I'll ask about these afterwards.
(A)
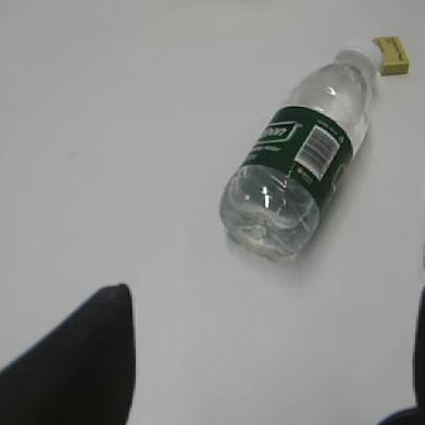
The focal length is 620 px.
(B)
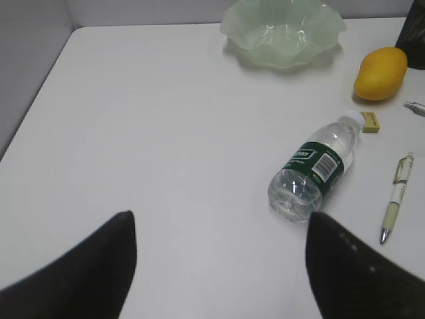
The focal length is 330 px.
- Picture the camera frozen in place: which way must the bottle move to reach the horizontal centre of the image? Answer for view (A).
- left
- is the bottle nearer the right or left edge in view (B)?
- right
